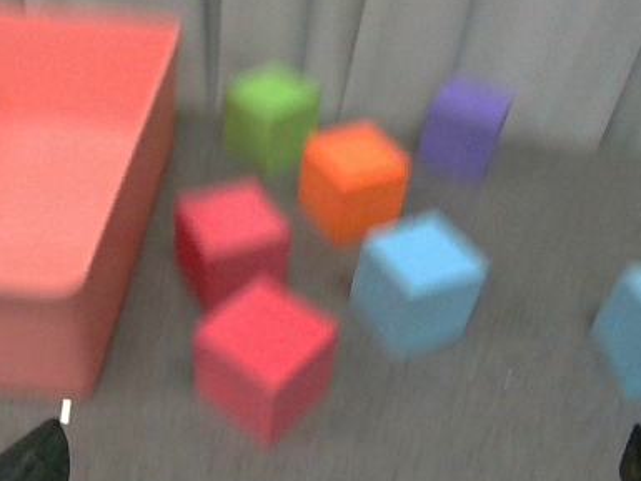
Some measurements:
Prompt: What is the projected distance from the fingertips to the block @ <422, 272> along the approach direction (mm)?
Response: 292 mm.

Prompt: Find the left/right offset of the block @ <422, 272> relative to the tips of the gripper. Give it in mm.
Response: 79 mm to the right.

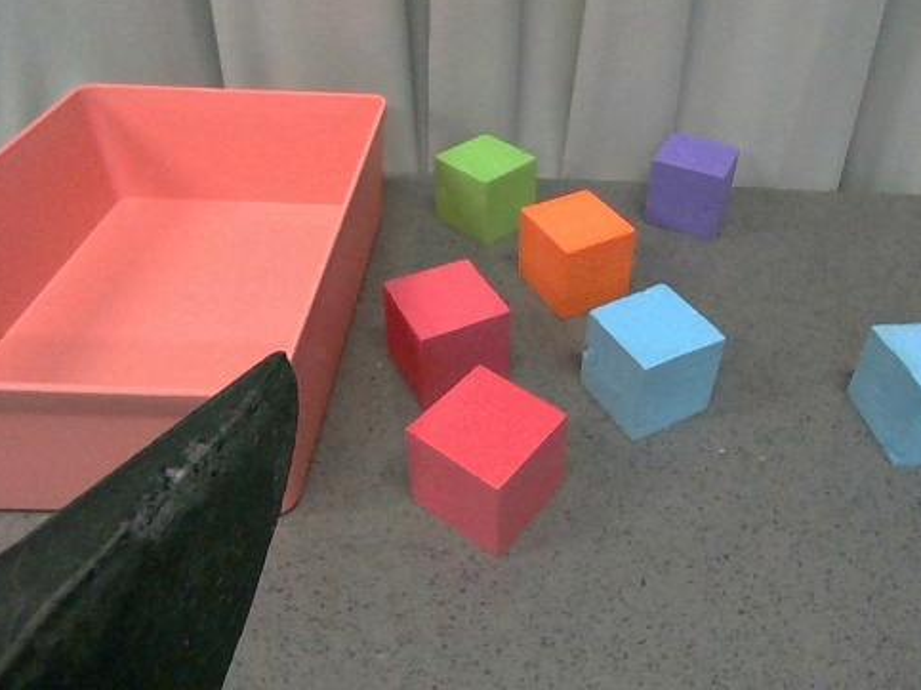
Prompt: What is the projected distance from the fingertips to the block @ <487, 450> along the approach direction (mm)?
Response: 192 mm.

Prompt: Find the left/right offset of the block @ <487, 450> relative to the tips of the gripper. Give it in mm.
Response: 35 mm to the left.

